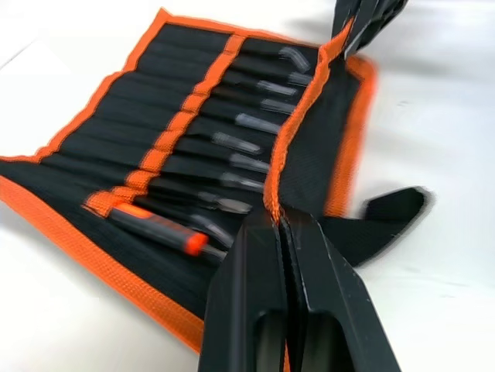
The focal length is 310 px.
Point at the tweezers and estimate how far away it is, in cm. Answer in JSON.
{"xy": [247, 124], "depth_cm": 16.7}
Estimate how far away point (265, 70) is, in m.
0.192
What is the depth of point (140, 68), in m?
0.202
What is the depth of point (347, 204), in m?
0.131
